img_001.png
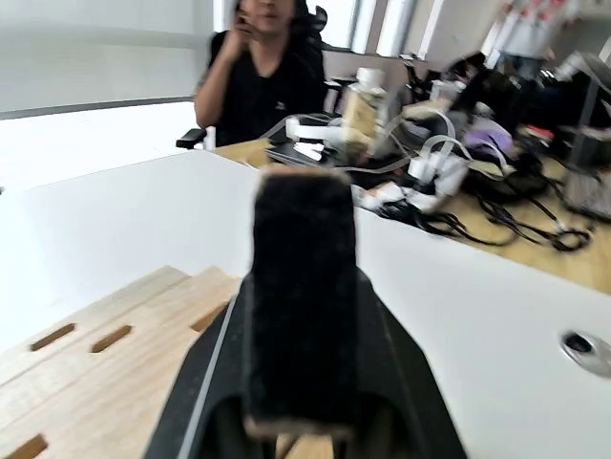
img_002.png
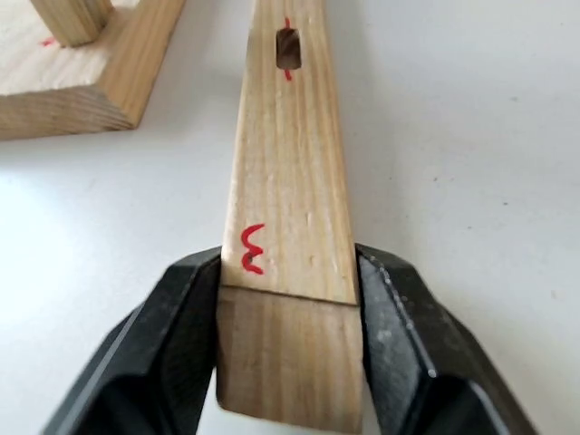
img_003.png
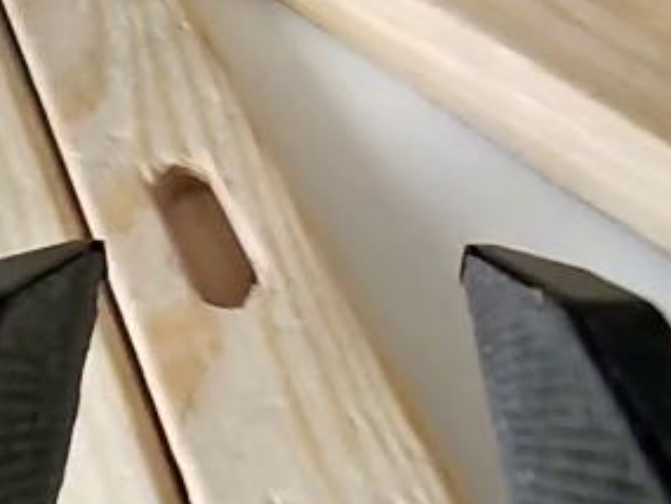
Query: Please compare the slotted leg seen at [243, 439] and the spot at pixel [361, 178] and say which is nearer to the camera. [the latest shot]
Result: slotted leg seen at [243, 439]
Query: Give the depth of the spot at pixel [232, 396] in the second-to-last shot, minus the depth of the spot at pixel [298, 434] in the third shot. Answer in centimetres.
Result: -4.7
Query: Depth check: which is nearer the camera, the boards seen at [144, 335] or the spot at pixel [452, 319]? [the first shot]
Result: boards seen at [144, 335]
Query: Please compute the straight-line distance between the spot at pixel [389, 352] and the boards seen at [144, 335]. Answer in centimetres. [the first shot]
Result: 22.7
